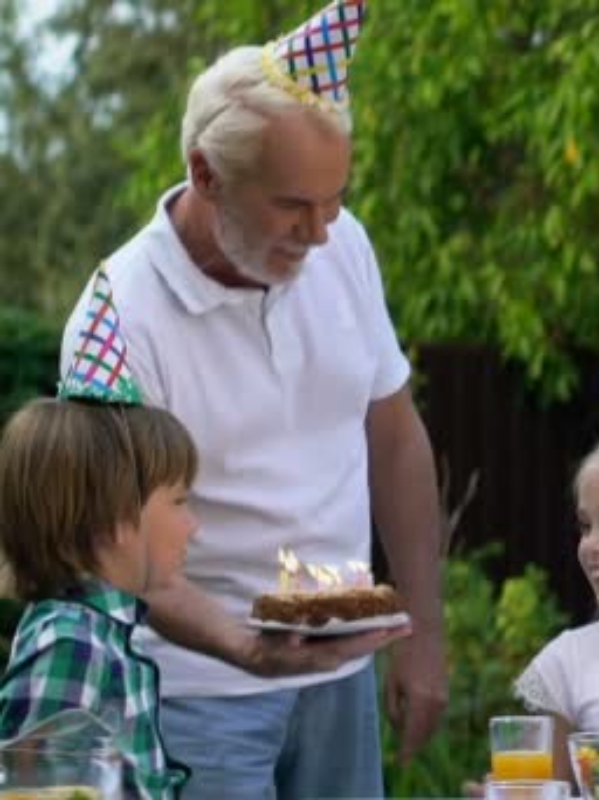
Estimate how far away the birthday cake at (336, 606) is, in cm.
635.6
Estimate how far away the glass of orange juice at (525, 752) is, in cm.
589.0
